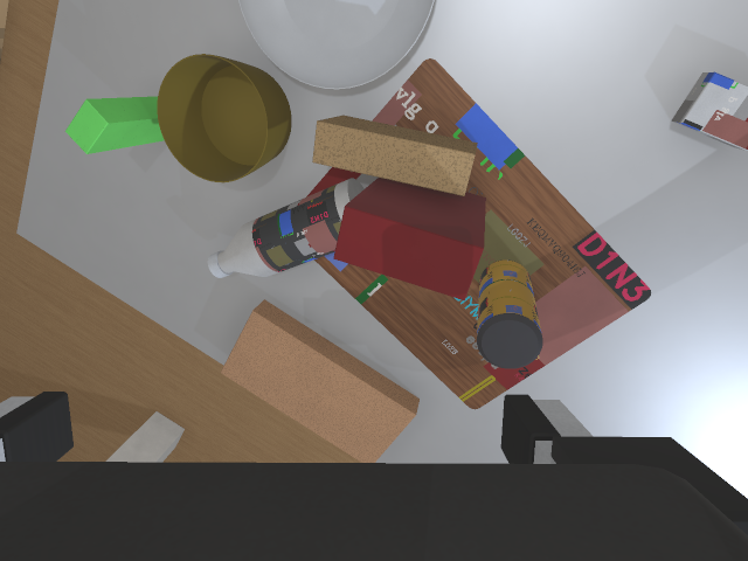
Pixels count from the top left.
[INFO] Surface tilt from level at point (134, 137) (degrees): 90
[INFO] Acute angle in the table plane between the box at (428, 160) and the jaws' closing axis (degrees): 9
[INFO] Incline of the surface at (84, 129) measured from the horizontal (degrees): 0
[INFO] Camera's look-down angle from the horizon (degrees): 63
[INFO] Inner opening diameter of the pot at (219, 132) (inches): 4
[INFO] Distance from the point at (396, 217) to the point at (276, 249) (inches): 7
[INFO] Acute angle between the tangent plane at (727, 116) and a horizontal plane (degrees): 0
